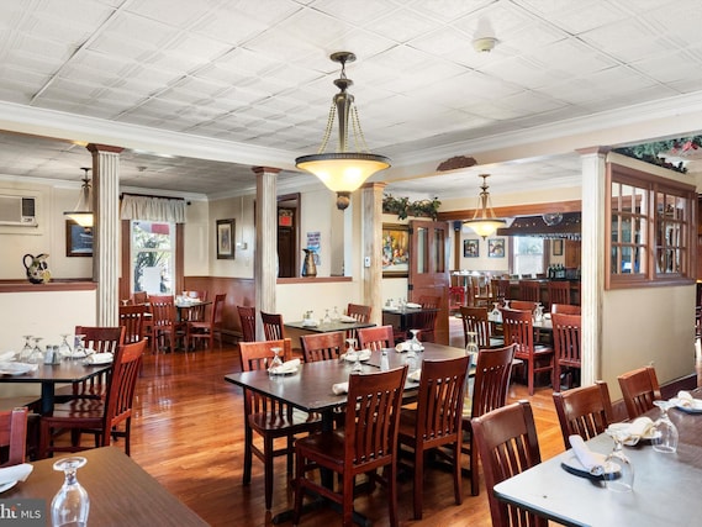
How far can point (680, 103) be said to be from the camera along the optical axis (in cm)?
414

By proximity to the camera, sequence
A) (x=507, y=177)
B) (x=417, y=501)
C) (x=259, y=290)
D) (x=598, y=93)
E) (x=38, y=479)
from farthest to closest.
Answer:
(x=507, y=177), (x=259, y=290), (x=598, y=93), (x=417, y=501), (x=38, y=479)

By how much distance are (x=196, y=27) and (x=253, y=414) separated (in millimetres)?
2345

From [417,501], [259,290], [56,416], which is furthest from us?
[259,290]

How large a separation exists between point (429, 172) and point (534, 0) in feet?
11.7

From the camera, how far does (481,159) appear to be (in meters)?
5.59

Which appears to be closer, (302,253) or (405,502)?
(405,502)

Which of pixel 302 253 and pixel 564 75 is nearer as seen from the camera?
pixel 564 75

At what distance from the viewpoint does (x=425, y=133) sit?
5361mm

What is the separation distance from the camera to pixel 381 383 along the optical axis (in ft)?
8.29

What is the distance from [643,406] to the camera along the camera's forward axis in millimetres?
2477

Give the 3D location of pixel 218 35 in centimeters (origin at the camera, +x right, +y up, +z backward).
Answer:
(-78, 135, -311)

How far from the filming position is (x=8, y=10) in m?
2.82

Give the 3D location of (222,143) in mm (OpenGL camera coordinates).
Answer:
(-1408, 1313, -5766)

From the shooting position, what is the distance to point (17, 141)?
220 inches

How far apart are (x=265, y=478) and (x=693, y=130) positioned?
409 centimetres

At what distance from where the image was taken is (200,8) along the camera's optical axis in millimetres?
2770

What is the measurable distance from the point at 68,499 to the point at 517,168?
6706 millimetres

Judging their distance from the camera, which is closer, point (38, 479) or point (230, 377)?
point (38, 479)

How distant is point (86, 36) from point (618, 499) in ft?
11.5

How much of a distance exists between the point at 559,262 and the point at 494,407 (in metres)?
12.7

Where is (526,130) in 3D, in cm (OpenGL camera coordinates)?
(172, 130, -512)

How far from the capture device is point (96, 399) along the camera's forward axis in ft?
12.5
